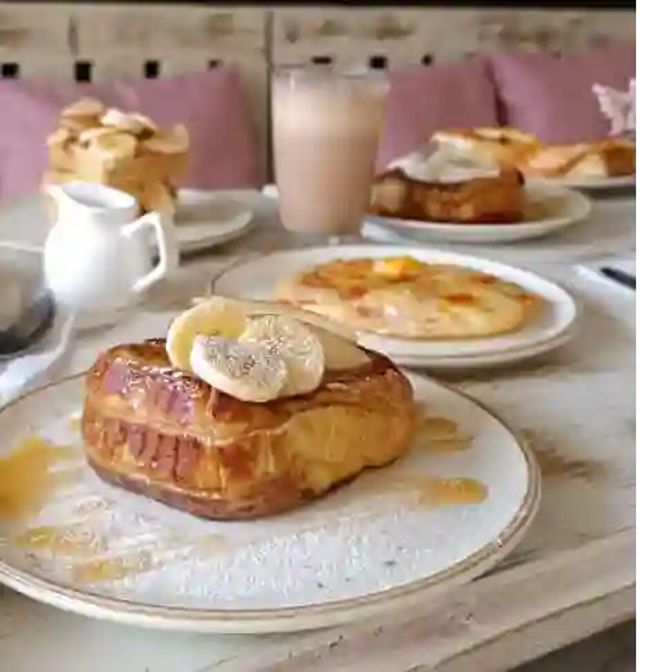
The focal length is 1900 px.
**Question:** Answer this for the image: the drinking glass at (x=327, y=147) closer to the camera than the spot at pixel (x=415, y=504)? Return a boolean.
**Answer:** False

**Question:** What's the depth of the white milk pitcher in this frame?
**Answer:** The depth is 1.27 m.

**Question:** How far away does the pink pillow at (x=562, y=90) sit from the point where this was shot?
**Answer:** Around 2.49 m.

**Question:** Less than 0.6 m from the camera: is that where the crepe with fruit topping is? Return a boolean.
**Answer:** False

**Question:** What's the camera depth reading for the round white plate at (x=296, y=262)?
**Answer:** About 1.37 m from the camera.

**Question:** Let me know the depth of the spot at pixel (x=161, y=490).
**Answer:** Roughly 0.97 m from the viewpoint.

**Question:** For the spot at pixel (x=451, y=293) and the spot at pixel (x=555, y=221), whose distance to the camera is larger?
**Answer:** The spot at pixel (x=555, y=221) is further away.

